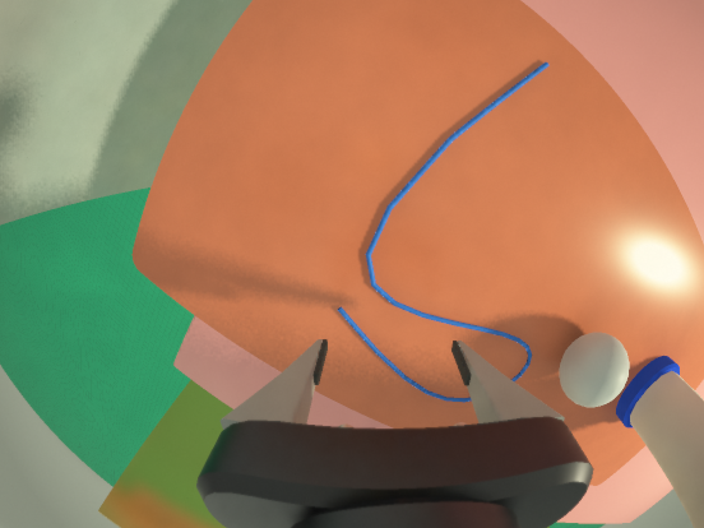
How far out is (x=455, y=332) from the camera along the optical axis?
18.9 centimetres

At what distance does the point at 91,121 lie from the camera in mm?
223

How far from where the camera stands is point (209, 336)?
0.212 meters

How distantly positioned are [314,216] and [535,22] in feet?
0.621

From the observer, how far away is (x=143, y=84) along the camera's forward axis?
0.858 feet

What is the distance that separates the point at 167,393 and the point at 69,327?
805 millimetres

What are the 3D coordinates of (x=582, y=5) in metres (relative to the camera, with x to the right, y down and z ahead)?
(0.154, -0.178, 0.106)

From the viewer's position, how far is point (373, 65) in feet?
0.466

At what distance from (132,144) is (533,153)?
46.1 centimetres

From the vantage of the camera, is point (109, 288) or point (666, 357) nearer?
point (666, 357)

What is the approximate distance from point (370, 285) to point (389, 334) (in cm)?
3.8

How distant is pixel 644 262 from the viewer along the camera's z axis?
0.158m

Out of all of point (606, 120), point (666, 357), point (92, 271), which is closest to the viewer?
point (606, 120)

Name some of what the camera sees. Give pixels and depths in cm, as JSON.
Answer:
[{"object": "ball", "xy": [593, 369], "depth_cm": 14.2}]

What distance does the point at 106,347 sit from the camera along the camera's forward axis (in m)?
1.199

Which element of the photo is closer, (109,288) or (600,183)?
(600,183)

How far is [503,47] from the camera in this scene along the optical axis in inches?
5.06

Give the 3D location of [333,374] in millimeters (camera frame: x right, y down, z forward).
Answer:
(-14, 80, 209)
